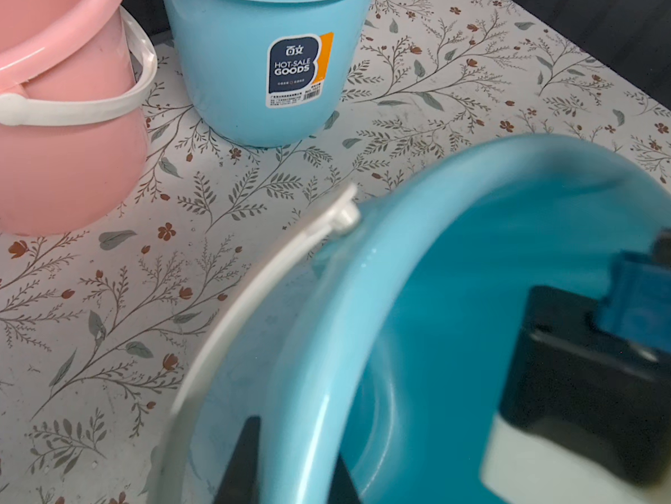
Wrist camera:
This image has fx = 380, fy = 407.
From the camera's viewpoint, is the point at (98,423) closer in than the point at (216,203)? Yes.
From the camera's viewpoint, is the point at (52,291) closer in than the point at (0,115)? No.
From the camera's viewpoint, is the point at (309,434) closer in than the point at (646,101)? Yes.
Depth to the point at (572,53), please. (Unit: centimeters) Approx. 55.2 cm.
